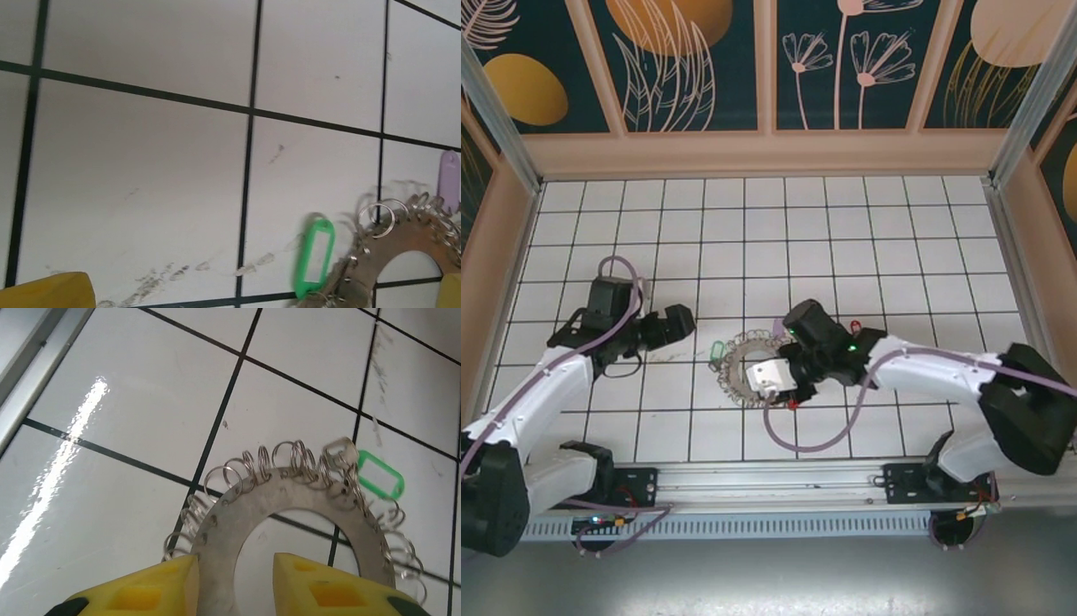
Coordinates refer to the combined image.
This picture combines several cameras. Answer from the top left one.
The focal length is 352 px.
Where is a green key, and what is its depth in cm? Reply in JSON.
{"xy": [315, 255], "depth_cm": 20.5}
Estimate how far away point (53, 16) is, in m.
0.146
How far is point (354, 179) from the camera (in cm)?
22.3
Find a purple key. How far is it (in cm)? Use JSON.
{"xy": [449, 178], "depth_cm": 27.0}
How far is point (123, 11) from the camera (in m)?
0.159
